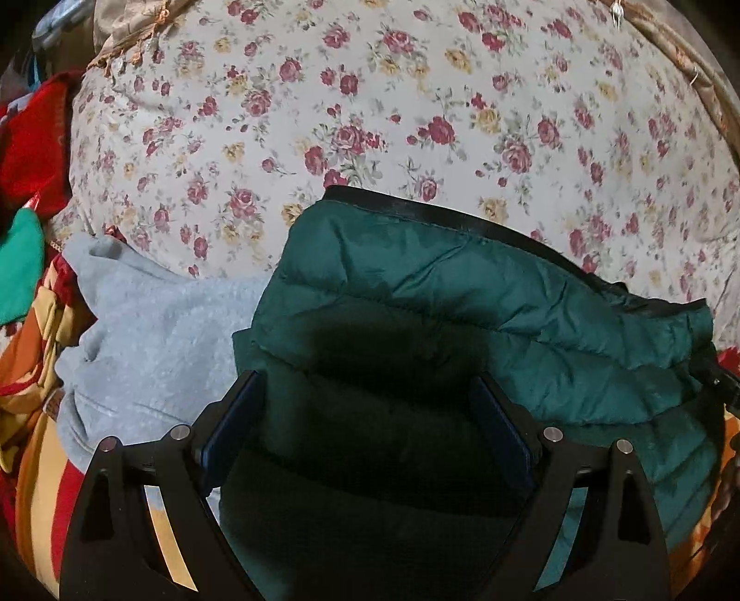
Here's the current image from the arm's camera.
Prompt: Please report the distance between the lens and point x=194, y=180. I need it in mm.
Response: Approximately 241 mm.

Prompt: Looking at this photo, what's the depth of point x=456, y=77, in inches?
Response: The depth is 7.3 in.

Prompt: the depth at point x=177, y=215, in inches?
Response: Depth: 9.6 in.

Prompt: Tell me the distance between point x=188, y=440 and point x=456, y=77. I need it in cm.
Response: roughly 30.0 cm

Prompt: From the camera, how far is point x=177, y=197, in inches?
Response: Looks like 9.6 in.

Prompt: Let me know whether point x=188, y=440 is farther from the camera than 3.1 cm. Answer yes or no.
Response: yes

